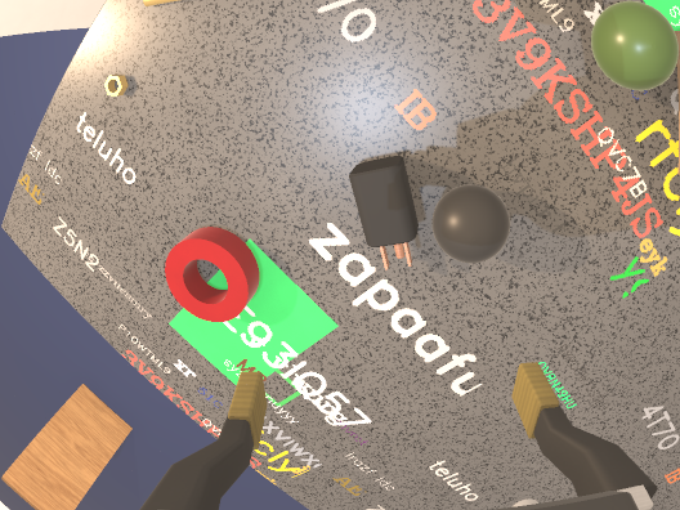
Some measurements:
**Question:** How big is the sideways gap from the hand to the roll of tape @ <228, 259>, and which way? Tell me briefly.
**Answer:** Roughly 82 millimeters left for the roll of tape.

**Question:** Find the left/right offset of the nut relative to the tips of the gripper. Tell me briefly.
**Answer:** 158 millimeters left, more or less.

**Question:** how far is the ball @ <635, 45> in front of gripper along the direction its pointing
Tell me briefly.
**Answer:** About 82 millimeters, forward only.

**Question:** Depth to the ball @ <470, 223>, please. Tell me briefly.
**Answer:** 201 millimeters.

